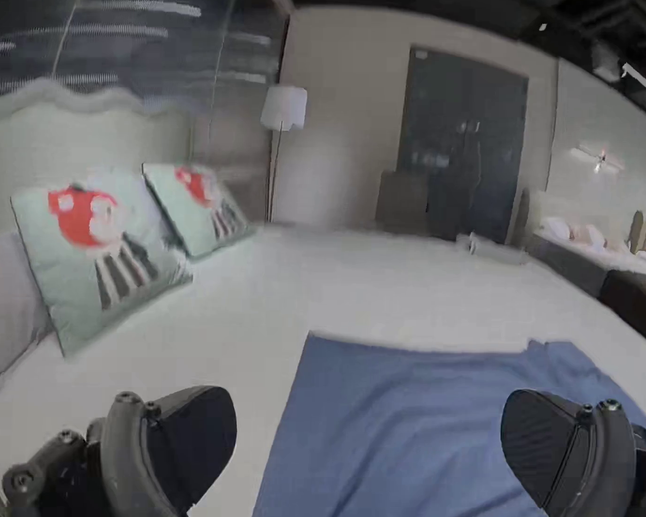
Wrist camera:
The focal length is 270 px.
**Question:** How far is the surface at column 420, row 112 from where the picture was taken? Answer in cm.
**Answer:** 242.7 centimetres

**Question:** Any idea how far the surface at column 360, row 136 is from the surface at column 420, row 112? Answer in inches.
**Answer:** 27.7 inches

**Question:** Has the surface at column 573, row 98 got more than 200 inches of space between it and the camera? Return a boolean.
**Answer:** false

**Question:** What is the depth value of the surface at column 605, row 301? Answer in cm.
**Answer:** 110.8 centimetres

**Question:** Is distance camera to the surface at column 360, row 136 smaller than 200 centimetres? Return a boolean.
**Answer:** false

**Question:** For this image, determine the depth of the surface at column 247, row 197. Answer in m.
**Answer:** 2.392 metres

